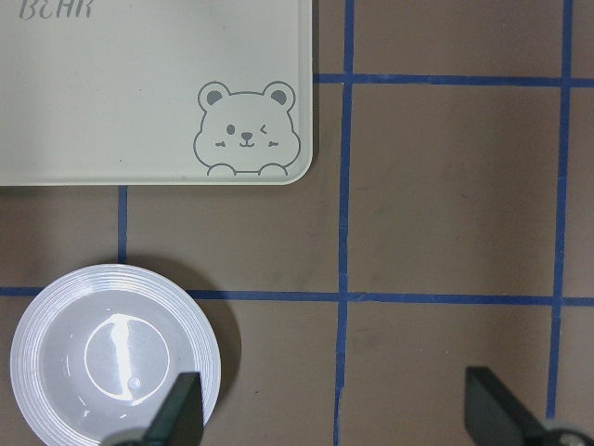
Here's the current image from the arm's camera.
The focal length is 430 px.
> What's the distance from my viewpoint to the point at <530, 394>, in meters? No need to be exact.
about 0.48 meters
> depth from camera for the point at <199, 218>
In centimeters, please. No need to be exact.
about 47 centimeters
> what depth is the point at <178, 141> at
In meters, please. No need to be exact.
about 0.47 meters
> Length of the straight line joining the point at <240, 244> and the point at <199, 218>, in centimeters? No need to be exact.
about 5 centimeters
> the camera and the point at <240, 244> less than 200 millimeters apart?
no
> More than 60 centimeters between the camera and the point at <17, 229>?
no
